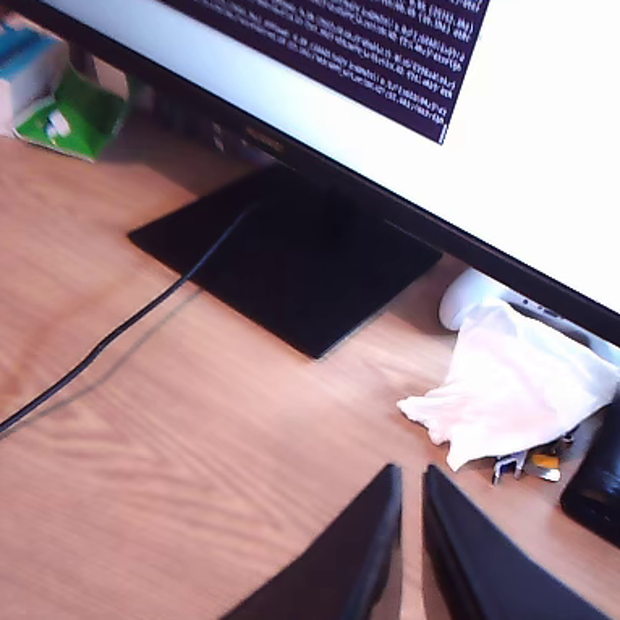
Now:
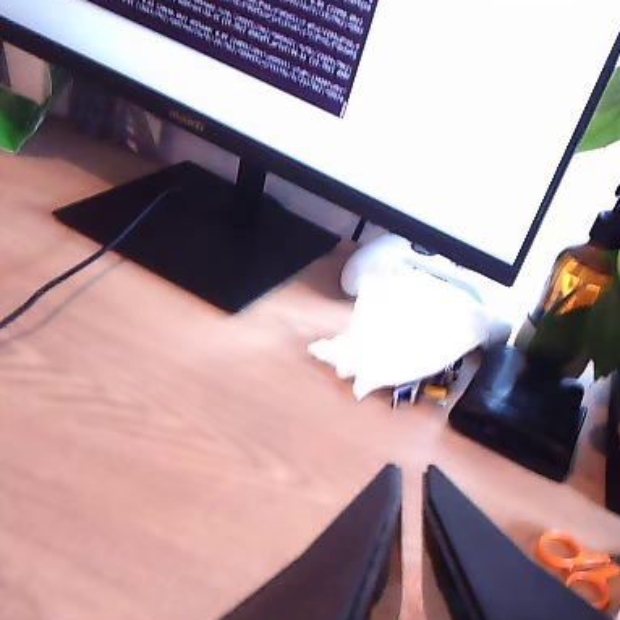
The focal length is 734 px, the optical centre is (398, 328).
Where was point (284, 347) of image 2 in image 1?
[370, 401]
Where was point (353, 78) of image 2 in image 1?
[456, 96]
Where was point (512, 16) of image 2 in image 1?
out of view
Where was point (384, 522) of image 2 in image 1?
on the gripper
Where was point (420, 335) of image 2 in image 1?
[528, 396]
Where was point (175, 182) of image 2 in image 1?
[262, 188]
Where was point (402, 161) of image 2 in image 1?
[514, 197]
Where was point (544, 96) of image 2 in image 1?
out of view
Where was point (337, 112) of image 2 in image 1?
[436, 137]
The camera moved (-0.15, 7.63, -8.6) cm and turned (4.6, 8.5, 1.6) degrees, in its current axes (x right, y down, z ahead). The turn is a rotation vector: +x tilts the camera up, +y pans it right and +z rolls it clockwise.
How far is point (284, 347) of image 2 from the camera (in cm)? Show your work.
Match in image 1: (370, 401)
Lens distortion: small
Without the rotation = (370, 401) rotated by (-4.6, -8.5, -1.6) degrees = (261, 465)
Disparity in y = 465 - 347 = 118 px
Pixels from centre = 465 - 328 = 137 px
Depth = (focal length * move down - pixels from centre * move ahead) / disparity = (734 * 7.63 - 137 * (-8.6)) / 118 = (5600.42 - (-1178.2)) / 118 = 6778.62 / 118 = 57.4 cm
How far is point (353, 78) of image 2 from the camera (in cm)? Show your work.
Match in image 1: (456, 96)
Lens distortion: small
Without the rotation = (456, 96) rotated by (-4.6, -8.5, -1.6) degrees = (341, 159)
Disparity in y = 159 - 78 = 81 px
Pixels from centre = 159 - 328 = -169 px
Depth = (focal length * move down - pixels from centre * move ahead) / disparity = (734 * 7.63 - (-169) * (-8.6)) / 81 = (5600.42 - 1453.4) / 81 = 4147.02 / 81 = 51.2 cm
